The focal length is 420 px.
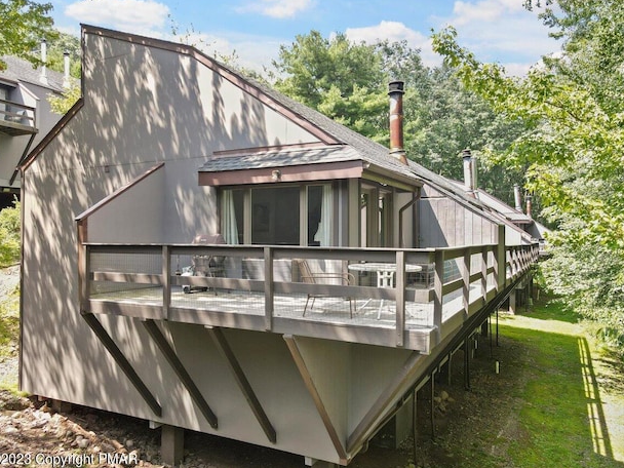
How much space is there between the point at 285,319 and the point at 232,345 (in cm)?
173

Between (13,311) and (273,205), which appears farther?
(13,311)

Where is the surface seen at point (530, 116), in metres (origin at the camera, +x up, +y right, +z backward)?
(2.01, 3.73, -7.08)

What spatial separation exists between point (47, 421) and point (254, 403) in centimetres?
520

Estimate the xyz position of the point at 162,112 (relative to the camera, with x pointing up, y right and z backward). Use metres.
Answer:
(2.18, -2.68, -7.49)

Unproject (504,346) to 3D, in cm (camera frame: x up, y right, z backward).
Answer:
(-370, 633, -1360)

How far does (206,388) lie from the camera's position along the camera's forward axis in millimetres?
6026

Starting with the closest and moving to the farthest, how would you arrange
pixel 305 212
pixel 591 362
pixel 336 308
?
1. pixel 336 308
2. pixel 305 212
3. pixel 591 362

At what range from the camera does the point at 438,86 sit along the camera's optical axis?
42752 mm

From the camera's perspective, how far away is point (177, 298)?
5.91 meters

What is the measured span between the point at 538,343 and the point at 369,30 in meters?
37.0

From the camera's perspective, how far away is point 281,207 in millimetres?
6706

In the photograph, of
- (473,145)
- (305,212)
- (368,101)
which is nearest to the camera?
(305,212)

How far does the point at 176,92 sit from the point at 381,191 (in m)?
4.14

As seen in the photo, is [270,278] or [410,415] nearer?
[270,278]

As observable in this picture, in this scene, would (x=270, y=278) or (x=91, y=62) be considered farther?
(x=91, y=62)

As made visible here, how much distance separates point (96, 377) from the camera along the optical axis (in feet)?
23.9

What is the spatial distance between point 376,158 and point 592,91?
4.38 m

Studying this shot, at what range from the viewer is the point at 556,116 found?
22.6 ft

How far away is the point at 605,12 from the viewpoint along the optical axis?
30.0 feet

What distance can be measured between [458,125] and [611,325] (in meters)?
27.4

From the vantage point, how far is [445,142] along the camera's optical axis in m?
32.6

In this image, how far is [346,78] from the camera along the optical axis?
27.8m
